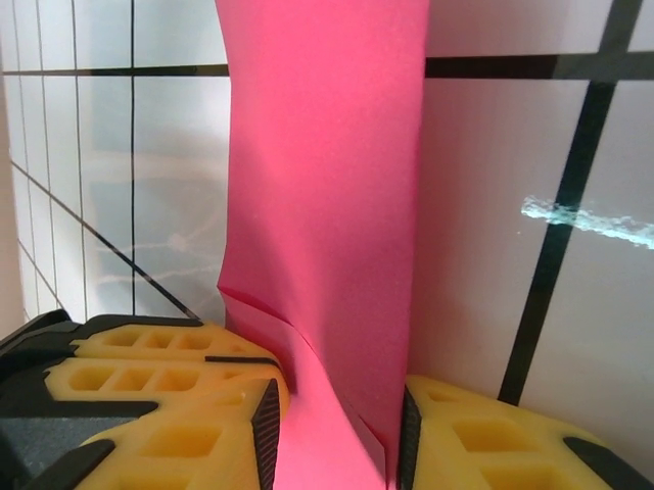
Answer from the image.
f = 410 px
Input: For alignment with the pink paper sheet at <325, 71>, how should the TCP move across and up or down in its own frame? (Unit: cm) Roughly is fine.
Output: Approximately 0 centimeters left and 7 centimeters up.
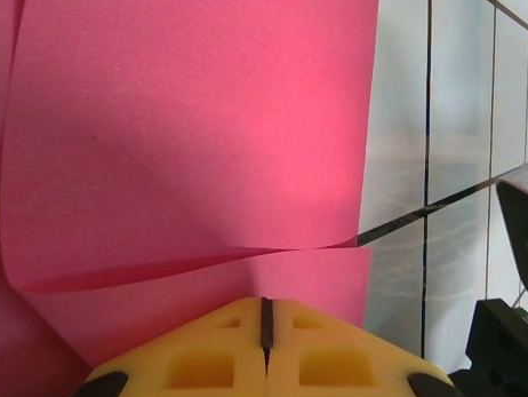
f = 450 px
Input: For alignment with the paper at <244, 171>, how should the TCP move across and up or down in its own frame? (Unit: cm) Roughly is fine.
Output: Approximately 1 centimeter left and 3 centimeters up.
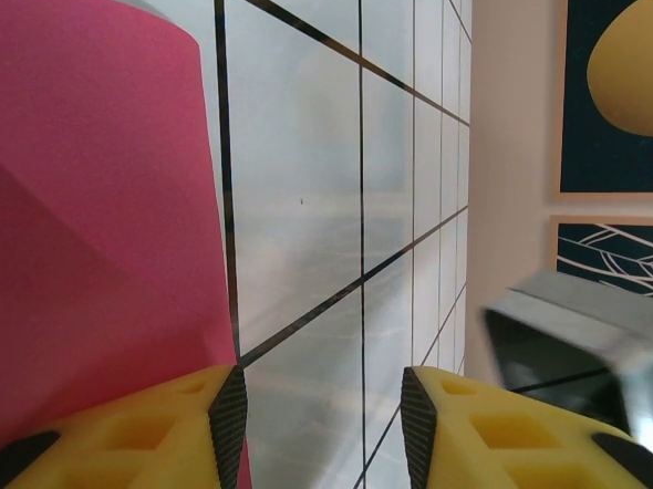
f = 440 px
Input: For alignment with the pink paper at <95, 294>, how should the TCP move across and up or down in its own frame? (Unit: cm) Roughly is fine.
Output: Approximately 4 centimeters left and 3 centimeters up.
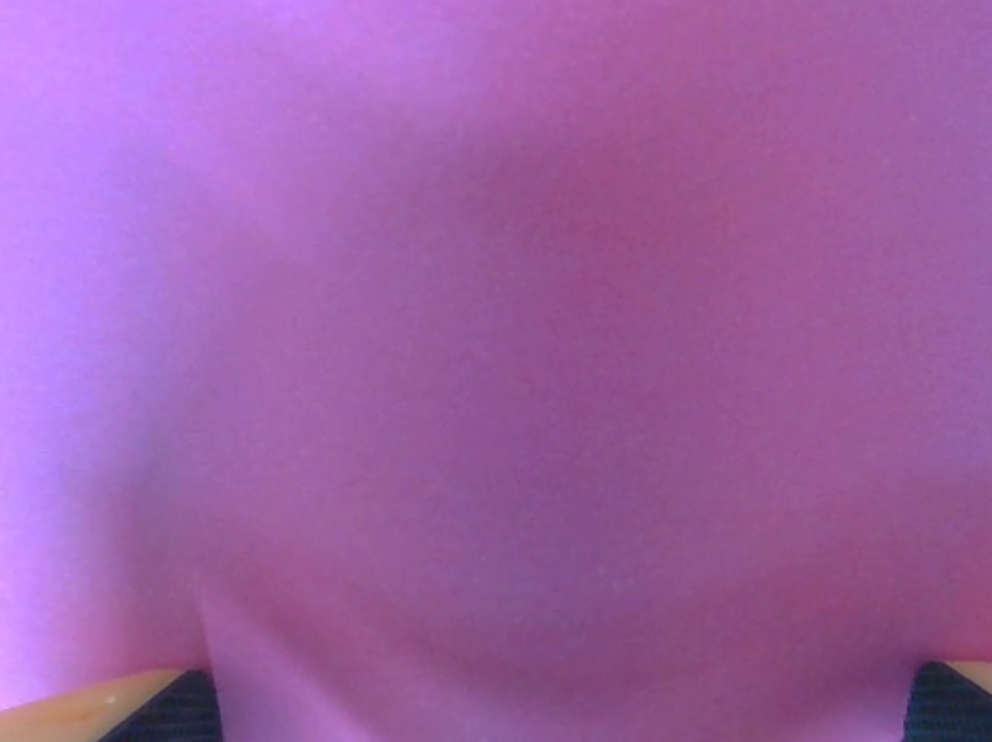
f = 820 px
Input: For alignment with the pink sheet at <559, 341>, how should the TCP move across and up or down in its own frame? (Unit: cm) Roughly is fine.
Output: Approximately 0 centimeters left and 4 centimeters up.
